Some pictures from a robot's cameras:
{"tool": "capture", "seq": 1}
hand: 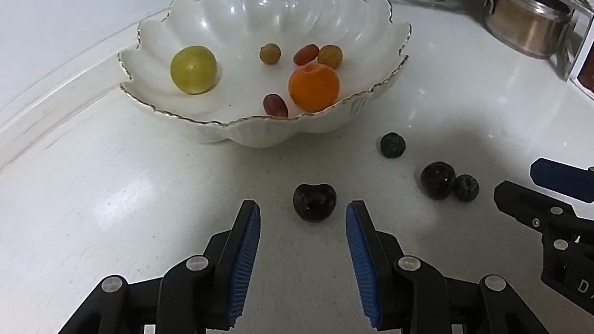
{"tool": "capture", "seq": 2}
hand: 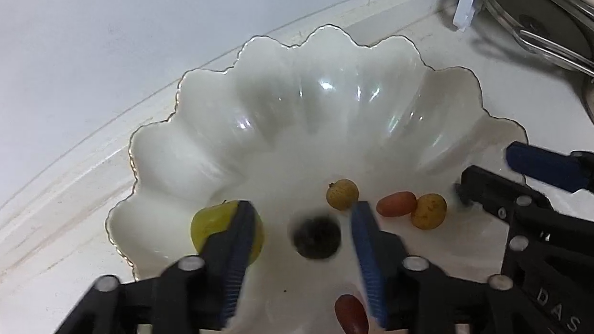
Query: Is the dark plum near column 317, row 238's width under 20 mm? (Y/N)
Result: N
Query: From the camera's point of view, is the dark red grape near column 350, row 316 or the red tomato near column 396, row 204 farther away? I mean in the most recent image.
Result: the red tomato
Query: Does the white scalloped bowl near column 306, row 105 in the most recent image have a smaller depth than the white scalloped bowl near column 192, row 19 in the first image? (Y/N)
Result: Y
